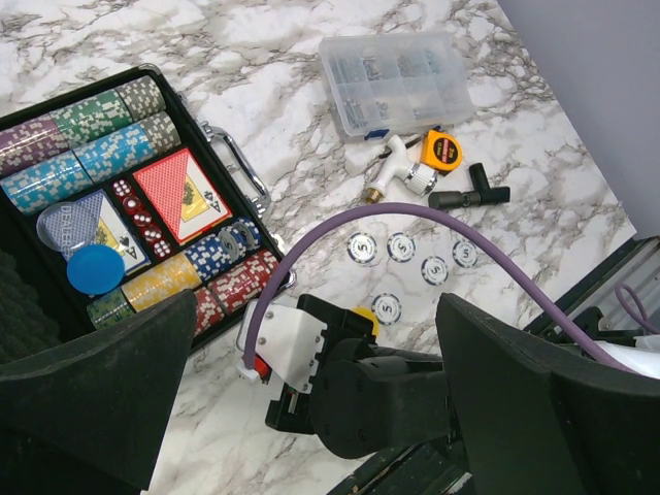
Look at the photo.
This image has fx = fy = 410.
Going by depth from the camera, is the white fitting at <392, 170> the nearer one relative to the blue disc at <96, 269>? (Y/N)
N.

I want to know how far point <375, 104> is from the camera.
About 51.8cm.

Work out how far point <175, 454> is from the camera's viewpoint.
Roughly 41.0cm from the viewpoint.

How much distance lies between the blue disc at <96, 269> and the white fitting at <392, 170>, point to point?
Estimated: 36.3cm.

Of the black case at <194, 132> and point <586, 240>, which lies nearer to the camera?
The black case at <194, 132>, it seems.

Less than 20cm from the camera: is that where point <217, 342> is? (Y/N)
N.

